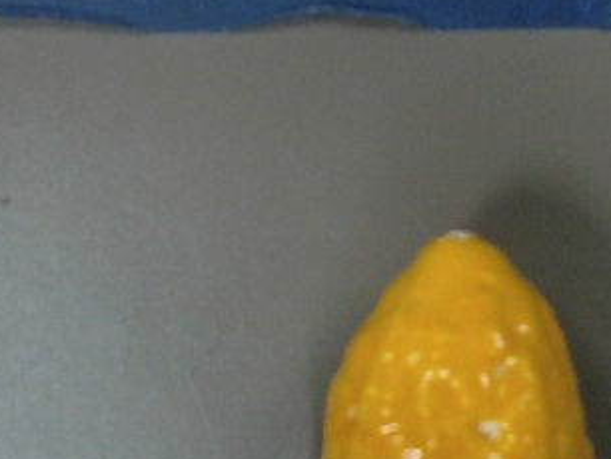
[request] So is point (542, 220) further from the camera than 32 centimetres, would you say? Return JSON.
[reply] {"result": false}
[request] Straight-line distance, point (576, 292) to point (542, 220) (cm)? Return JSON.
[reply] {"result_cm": 1.2}
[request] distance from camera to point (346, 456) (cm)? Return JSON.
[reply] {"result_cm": 12.3}
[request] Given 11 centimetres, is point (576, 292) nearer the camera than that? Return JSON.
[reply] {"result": false}
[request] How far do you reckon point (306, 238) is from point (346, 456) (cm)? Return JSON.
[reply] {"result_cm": 3.5}
